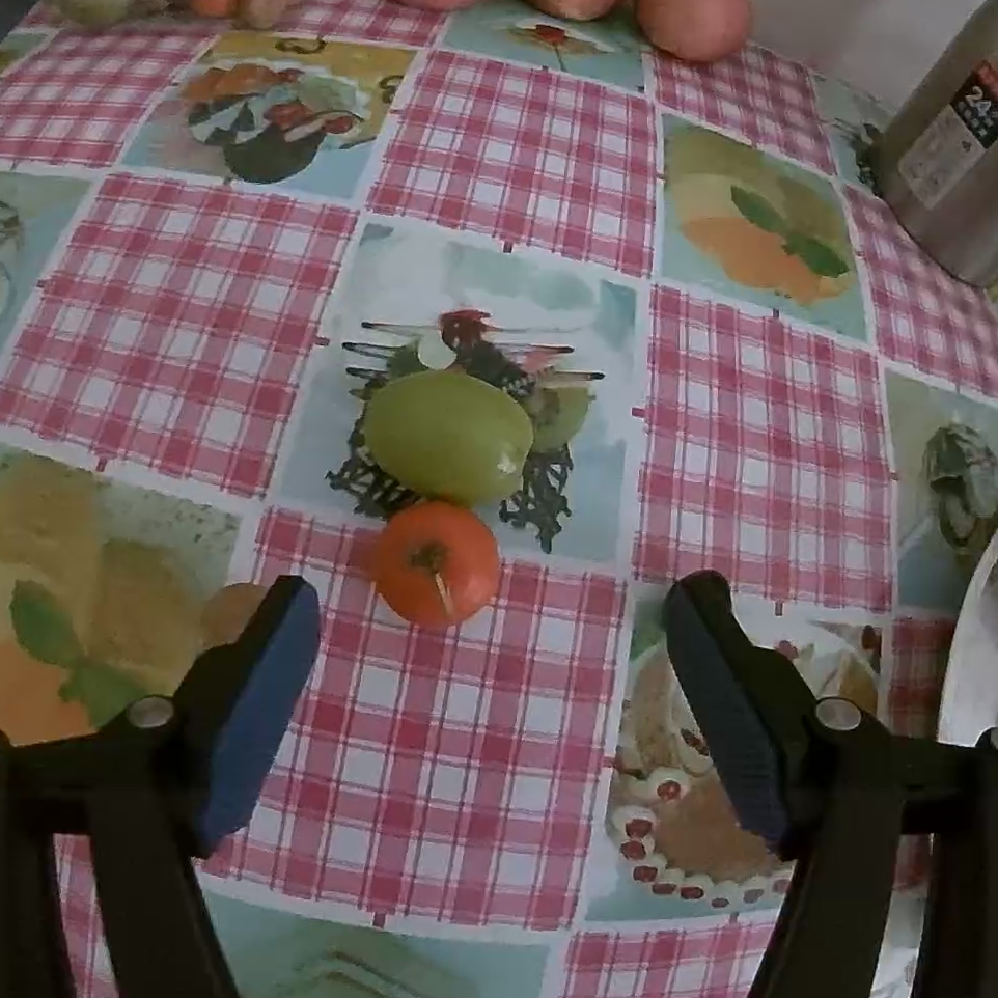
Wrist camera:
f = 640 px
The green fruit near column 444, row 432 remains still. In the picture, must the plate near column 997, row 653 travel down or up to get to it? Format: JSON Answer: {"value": "up"}
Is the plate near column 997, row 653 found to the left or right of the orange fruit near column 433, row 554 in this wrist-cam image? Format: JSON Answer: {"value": "right"}
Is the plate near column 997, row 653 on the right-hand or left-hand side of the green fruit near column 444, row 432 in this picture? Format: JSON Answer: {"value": "right"}
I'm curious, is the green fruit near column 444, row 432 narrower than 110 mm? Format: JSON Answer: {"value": true}
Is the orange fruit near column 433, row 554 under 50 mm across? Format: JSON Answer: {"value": true}
